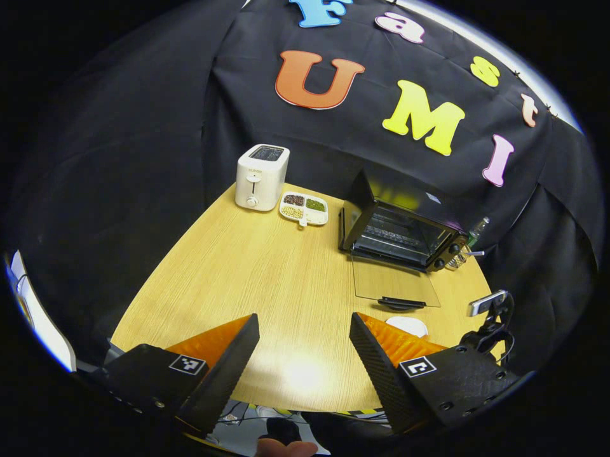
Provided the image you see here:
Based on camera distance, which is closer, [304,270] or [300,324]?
[300,324]

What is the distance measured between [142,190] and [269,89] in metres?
0.596

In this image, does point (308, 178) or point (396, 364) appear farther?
point (308, 178)

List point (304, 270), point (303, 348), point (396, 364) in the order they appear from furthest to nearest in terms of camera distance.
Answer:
point (304, 270), point (303, 348), point (396, 364)

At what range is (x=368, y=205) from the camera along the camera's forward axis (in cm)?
42.5

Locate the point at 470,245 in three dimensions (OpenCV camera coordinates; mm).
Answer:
(690, 78, 638)

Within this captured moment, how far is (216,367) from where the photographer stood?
7.0 centimetres

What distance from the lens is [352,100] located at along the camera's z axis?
0.595m

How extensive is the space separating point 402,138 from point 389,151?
0.086m

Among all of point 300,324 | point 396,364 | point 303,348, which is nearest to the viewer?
point 396,364

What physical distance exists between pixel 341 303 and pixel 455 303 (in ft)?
1.273

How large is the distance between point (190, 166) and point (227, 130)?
8.31 inches

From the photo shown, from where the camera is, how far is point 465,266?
1.985 feet

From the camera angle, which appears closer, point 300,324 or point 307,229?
point 300,324

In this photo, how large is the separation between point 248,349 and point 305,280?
314 mm

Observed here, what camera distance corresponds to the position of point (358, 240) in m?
0.498

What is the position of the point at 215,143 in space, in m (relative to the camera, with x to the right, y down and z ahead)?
(-0.353, -0.379, 0.680)

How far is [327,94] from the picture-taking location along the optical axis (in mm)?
584

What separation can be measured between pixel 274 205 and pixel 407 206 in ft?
1.173

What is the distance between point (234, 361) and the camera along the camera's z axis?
3.47 inches

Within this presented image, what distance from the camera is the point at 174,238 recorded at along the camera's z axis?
0.757 m

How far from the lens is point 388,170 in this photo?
759 mm

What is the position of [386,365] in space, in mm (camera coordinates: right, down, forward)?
(40, 78, 74)
